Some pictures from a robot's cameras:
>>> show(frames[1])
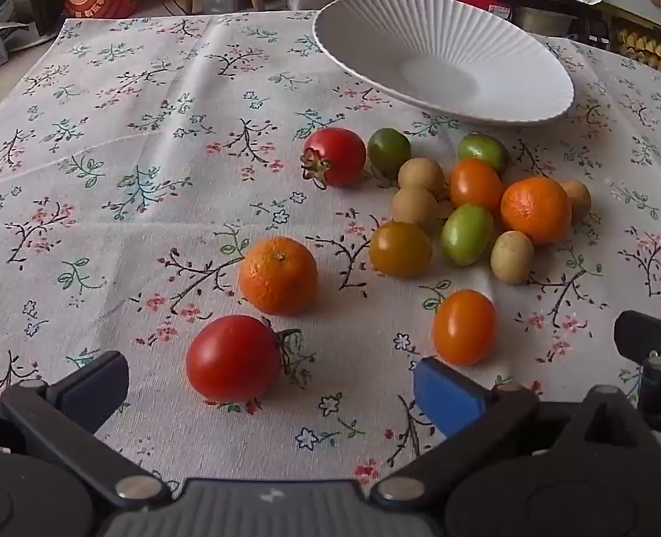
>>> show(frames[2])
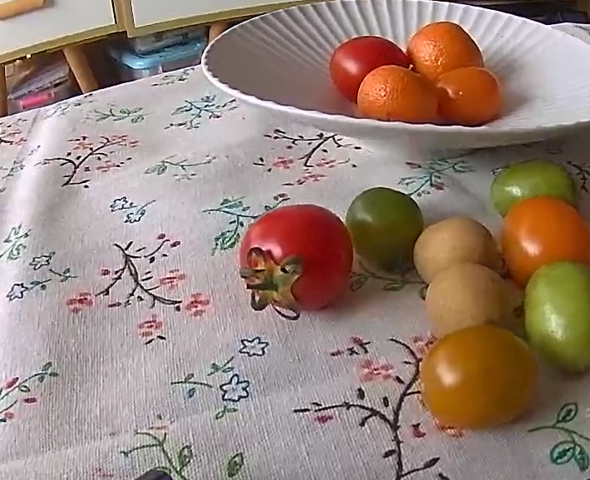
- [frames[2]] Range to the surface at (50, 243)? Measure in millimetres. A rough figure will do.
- 249 mm
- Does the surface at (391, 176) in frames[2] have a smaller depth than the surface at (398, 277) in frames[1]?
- nope
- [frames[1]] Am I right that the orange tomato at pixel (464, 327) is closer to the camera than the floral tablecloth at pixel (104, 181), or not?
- yep
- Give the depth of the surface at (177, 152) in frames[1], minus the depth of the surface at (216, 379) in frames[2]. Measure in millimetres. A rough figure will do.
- 92 mm
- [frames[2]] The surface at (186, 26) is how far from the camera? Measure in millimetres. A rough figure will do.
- 1118 mm
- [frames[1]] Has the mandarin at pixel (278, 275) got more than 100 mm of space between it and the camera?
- yep
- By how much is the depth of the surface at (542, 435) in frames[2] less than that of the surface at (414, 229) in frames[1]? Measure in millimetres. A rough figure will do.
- 67 mm
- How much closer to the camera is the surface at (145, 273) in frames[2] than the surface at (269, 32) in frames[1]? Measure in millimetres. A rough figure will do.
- 149 mm
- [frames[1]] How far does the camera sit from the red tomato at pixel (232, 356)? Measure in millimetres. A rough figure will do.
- 165 mm
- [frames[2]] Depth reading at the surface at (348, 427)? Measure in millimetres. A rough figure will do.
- 163 mm
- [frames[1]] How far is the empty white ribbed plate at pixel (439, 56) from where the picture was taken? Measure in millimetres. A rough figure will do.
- 354 mm
